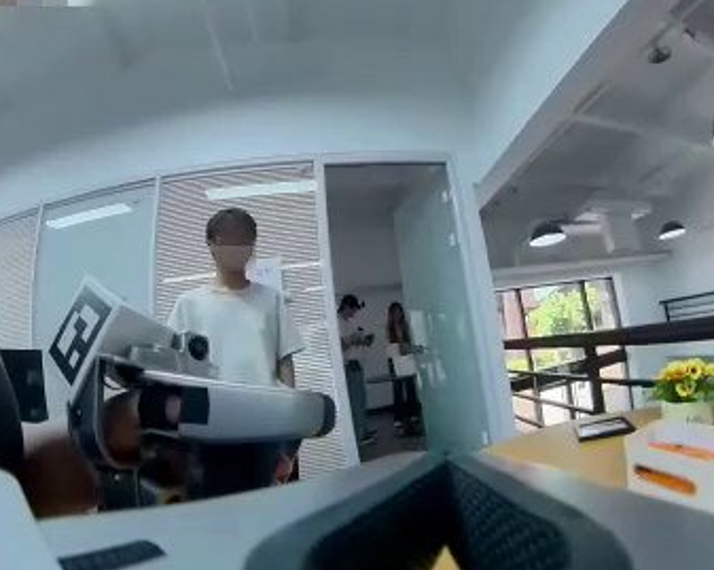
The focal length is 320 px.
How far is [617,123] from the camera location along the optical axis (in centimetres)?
259.7

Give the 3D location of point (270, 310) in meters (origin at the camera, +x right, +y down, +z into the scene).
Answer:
(-0.317, 0.090, 1.193)

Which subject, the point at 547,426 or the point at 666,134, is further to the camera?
the point at 666,134

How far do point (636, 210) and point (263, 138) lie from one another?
4.619 metres

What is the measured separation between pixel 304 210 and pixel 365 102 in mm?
880

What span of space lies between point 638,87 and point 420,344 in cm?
354.8

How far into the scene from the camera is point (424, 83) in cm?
209.5

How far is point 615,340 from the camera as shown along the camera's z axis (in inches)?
37.04

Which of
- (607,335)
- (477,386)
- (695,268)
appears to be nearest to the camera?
(607,335)

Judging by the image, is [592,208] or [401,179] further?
[592,208]

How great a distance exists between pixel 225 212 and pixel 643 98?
414.1cm

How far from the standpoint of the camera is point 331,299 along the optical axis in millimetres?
1816

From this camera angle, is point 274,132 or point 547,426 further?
point 274,132

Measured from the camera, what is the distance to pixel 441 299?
2.161 m

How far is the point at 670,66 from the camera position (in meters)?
1.842

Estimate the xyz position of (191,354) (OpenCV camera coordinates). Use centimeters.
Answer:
(-12.6, 5.1, 24.0)

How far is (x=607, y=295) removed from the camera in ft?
15.543

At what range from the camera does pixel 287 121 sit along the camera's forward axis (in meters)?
2.028

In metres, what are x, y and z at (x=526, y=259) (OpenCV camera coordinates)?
(2.436, -0.395, 4.198)

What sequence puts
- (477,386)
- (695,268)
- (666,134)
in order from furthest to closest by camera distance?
(695,268)
(666,134)
(477,386)

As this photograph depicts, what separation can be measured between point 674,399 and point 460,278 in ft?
4.962

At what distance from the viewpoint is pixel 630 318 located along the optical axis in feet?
14.599

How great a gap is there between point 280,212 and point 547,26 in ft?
5.547
